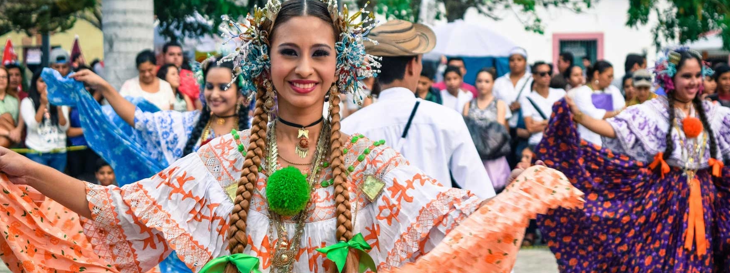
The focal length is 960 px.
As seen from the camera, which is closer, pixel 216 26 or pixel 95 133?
pixel 95 133

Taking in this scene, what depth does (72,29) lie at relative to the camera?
105ft

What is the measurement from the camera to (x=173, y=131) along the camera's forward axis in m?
6.01

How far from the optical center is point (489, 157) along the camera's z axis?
9.26 m

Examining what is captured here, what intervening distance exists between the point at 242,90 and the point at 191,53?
35.4 feet

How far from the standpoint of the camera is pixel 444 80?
1128cm

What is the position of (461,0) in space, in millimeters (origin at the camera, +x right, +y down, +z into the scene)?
(1836, -2595, 18427)

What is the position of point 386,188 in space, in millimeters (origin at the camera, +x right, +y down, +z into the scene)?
(74, 174, 3262)

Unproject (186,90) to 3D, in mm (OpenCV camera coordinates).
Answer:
(-1812, -468, 9778)

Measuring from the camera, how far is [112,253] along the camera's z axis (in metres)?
3.32

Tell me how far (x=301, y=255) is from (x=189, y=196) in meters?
0.43

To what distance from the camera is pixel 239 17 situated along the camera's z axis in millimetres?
12926

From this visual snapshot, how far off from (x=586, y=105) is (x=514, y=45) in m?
4.03

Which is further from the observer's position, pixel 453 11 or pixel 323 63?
pixel 453 11

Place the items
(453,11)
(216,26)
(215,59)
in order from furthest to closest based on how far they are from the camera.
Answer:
(453,11) → (216,26) → (215,59)

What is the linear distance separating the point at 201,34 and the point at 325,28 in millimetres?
11000

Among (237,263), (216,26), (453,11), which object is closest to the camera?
(237,263)

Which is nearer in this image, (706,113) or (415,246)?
(415,246)

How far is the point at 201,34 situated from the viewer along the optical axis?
551 inches

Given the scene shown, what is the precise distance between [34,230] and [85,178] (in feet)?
22.5

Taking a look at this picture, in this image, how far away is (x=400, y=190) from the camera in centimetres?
325

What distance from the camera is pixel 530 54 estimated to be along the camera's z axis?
2809 centimetres

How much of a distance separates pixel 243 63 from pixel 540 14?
24758 mm
